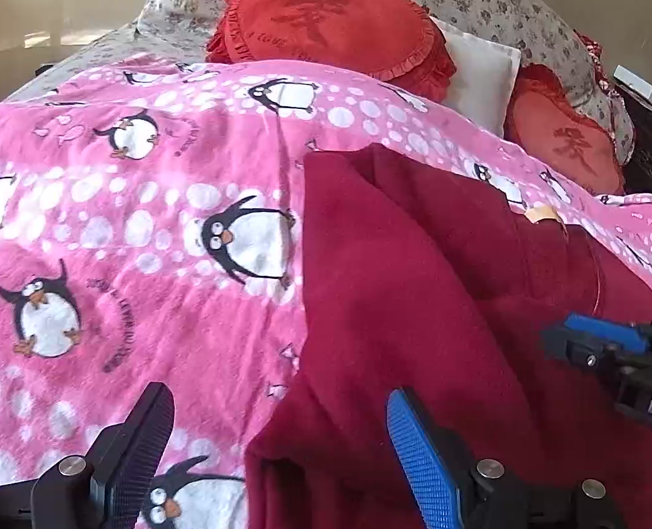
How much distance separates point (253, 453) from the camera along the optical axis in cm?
13.5

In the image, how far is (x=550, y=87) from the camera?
784 millimetres

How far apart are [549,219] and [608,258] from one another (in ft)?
0.28

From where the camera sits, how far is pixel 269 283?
0.20 m

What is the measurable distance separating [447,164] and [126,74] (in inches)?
14.33

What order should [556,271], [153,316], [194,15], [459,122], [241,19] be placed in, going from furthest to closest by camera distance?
[194,15], [241,19], [459,122], [556,271], [153,316]

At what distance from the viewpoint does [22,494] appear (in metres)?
0.05

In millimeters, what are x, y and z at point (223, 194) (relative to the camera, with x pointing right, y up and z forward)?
(-57, 40, 208)

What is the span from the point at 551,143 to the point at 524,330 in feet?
2.44

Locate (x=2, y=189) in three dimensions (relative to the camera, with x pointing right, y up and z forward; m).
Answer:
(-0.211, 0.056, 0.186)

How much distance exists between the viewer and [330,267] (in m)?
0.18

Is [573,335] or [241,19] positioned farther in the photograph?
[241,19]

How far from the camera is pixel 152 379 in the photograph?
14.7cm

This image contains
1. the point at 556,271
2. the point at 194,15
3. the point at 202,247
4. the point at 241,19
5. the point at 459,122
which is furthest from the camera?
the point at 194,15

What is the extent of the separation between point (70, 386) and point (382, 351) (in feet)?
0.43

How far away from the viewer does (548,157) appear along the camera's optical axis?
744 millimetres

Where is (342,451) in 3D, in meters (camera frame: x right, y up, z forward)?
(0.008, -0.071, 0.135)

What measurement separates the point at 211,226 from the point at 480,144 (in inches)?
11.17

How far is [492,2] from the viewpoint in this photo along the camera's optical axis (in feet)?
2.27

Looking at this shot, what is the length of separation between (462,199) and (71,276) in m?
0.23

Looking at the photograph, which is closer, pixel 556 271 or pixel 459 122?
pixel 556 271

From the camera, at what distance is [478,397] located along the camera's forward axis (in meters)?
0.15

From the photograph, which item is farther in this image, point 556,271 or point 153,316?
point 556,271
